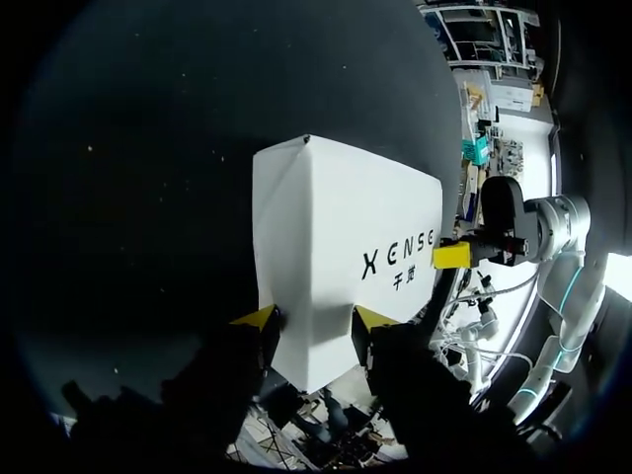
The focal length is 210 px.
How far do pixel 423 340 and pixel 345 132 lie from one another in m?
0.138

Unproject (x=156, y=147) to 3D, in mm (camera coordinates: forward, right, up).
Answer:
(64, -69, 36)

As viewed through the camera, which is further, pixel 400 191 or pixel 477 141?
pixel 477 141

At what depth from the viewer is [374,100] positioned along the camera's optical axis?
6.14 inches

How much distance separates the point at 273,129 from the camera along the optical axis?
0.334 ft

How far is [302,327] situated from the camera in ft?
0.308

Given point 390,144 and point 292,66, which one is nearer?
point 292,66

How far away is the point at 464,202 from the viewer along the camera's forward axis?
39.67 inches

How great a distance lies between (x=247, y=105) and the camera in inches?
3.46

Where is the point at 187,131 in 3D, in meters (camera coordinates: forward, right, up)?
(0.072, -0.058, 0.045)

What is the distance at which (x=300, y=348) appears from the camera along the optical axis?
9.6 centimetres

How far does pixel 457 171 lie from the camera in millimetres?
467

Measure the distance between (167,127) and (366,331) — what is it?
0.414 feet

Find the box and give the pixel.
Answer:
(336, 247)

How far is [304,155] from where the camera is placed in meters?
0.078

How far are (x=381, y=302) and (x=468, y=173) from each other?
128.9 centimetres

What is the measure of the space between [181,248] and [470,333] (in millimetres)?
1504

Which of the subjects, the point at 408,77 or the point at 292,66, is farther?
the point at 408,77
